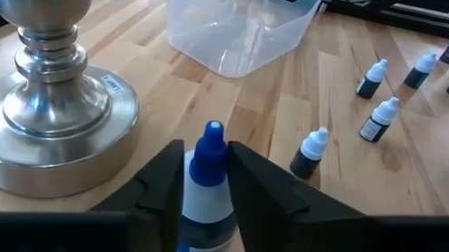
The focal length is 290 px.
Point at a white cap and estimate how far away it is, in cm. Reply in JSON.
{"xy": [314, 144], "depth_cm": 22.6}
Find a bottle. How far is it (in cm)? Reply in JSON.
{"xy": [374, 128], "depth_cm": 28.5}
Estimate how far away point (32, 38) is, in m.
0.183
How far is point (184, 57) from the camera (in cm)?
38.5
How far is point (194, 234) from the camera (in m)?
0.111
